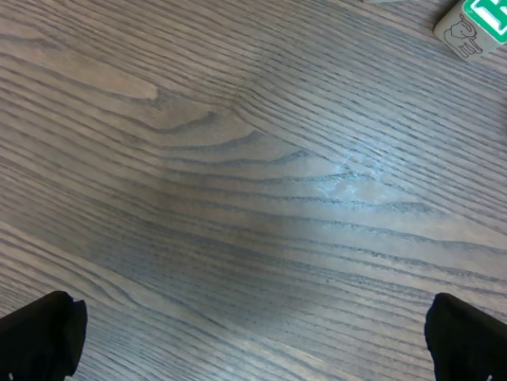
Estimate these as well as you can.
Question: In order to align with the tan block at pixel (458, 32), should the arm translate left or right?
Answer: right

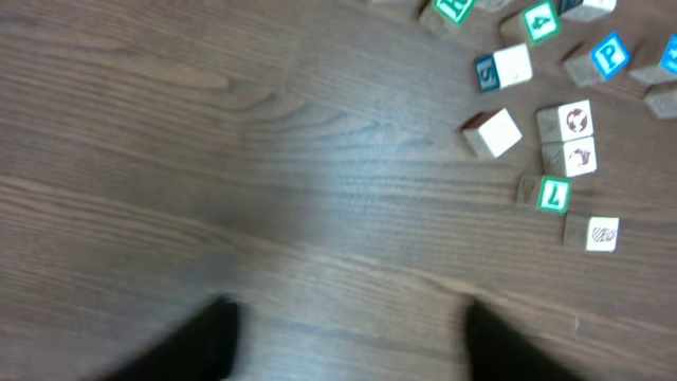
Question: In order to align with the cube at pixel (590, 232), should the arm translate left or right?
Answer: right

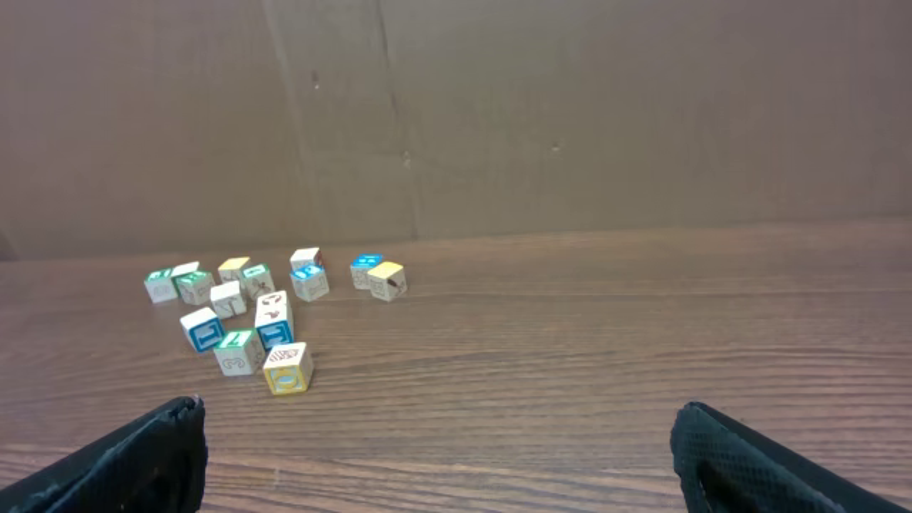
Question: In order to align with the cube at pixel (238, 351), should the arm translate left or right?
Answer: left

